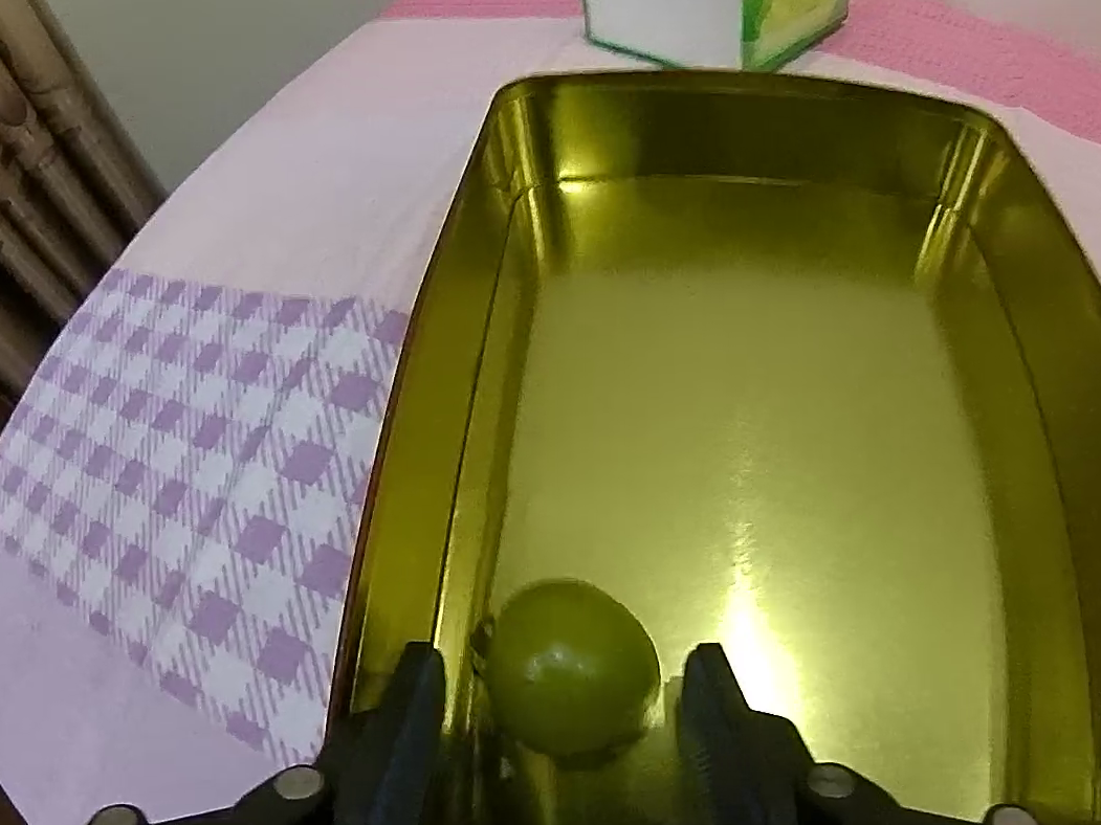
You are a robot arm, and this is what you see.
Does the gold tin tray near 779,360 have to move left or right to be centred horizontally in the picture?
Left
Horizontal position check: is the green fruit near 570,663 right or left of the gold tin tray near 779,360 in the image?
Left
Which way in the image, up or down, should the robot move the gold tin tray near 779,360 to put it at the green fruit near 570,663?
Down
